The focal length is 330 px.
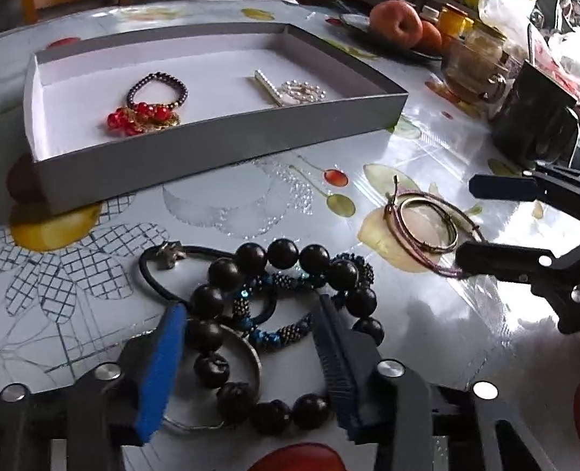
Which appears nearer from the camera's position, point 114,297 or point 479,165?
point 114,297

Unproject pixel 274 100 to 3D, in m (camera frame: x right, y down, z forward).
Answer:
(-0.011, -0.117, 0.272)

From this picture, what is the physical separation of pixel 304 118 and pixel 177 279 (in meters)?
0.132

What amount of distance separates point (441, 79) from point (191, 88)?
1.405 feet

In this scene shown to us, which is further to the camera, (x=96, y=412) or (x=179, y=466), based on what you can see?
(x=179, y=466)

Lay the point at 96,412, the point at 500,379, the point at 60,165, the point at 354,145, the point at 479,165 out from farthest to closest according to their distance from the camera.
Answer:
the point at 479,165, the point at 354,145, the point at 500,379, the point at 60,165, the point at 96,412

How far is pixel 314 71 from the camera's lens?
0.339 metres

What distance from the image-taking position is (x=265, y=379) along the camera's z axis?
0.126 meters

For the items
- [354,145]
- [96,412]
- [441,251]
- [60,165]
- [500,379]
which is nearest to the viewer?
[96,412]

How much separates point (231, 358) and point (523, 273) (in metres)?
0.142

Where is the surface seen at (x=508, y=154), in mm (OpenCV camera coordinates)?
(271, -94, 335)

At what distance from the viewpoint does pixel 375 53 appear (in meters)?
0.473

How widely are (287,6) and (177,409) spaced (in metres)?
0.728

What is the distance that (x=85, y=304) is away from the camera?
0.125m

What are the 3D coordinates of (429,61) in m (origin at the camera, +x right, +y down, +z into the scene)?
(0.270, -0.319, 0.524)

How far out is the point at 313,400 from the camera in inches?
4.45

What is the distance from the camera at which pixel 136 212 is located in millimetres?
165

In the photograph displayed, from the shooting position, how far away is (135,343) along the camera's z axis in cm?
8.4

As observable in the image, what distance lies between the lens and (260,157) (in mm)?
218

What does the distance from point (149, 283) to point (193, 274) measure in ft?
0.071

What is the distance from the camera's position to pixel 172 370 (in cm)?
8.7

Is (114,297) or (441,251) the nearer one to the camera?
(114,297)

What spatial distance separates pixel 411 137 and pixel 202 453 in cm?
29.8
